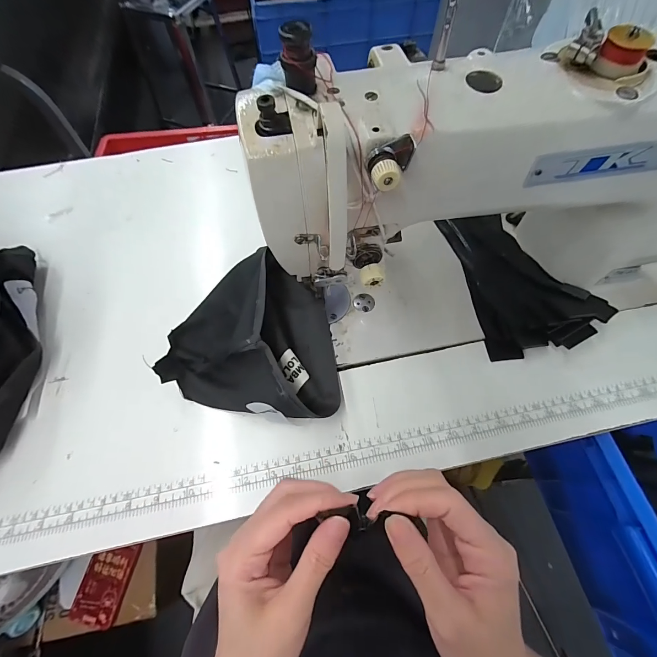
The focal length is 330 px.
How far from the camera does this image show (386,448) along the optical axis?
1.030 feet

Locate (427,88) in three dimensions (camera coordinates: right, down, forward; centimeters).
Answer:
(5.7, -13.8, 19.2)

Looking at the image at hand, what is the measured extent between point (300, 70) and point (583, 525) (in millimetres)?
578

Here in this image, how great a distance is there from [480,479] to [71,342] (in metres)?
0.563

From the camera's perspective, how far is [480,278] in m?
0.382

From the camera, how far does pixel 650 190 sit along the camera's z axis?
285 mm

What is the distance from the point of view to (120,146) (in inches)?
42.03

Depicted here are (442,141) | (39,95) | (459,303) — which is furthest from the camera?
(39,95)

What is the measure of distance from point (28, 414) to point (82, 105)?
1.928 m

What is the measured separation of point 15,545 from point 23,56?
159.1cm

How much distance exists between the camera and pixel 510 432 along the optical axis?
1.044 ft

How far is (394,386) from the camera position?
339 mm

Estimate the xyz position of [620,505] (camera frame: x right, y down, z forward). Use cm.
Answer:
(31.0, 18.7, 35.4)

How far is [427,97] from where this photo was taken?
0.628 feet

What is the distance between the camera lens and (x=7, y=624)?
51.0 centimetres

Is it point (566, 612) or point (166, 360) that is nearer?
point (166, 360)

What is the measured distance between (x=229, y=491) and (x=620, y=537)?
1.353 feet

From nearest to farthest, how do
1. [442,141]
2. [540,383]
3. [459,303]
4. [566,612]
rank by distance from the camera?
[442,141] < [540,383] < [459,303] < [566,612]

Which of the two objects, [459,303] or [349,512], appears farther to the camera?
[459,303]

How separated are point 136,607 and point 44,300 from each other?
528 mm

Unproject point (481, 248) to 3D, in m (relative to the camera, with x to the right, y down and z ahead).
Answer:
(0.182, -0.096, 0.398)

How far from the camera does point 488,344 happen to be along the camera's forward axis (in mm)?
355
